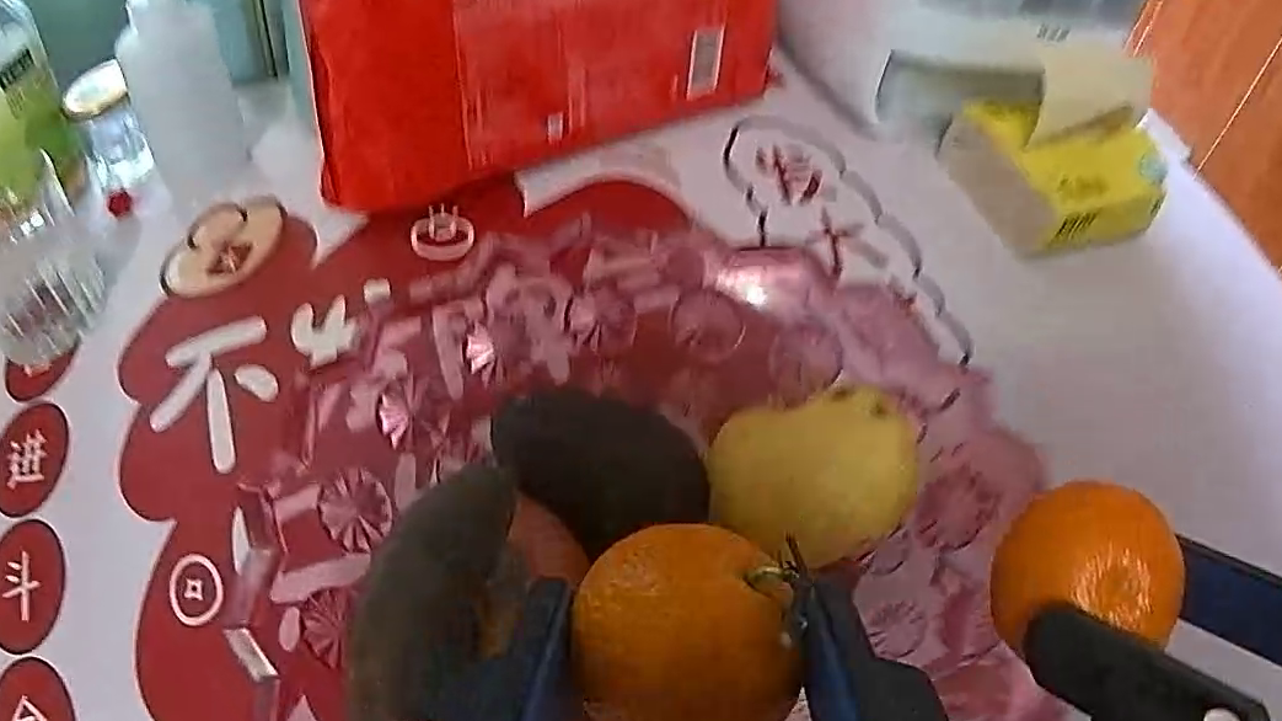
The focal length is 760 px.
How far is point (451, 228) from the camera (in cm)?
37.5
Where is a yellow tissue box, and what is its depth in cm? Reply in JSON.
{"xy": [1063, 181], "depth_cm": 39.4}
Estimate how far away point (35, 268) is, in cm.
27.0
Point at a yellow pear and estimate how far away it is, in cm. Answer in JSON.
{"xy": [810, 481], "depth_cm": 23.4}
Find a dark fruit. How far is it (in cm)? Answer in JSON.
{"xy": [601, 464], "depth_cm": 25.0}
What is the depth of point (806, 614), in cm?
11.2
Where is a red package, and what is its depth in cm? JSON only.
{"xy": [534, 58], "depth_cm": 34.1}
